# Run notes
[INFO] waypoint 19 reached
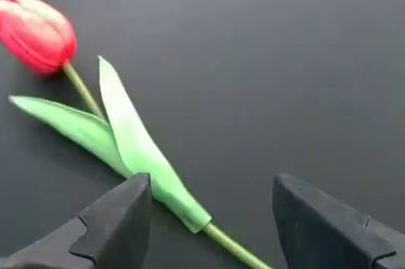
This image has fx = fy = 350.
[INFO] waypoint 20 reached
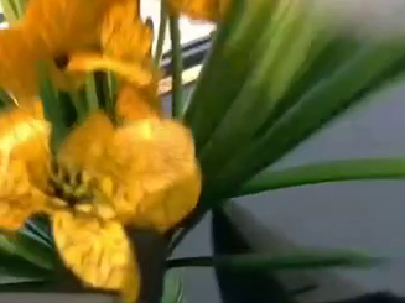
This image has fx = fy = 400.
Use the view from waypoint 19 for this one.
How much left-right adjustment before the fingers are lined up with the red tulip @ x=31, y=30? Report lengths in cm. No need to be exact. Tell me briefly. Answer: Roughly 8cm left.
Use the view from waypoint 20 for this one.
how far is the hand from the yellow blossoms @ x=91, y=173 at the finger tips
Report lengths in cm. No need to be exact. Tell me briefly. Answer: The yellow blossoms @ x=91, y=173 is 4cm away.
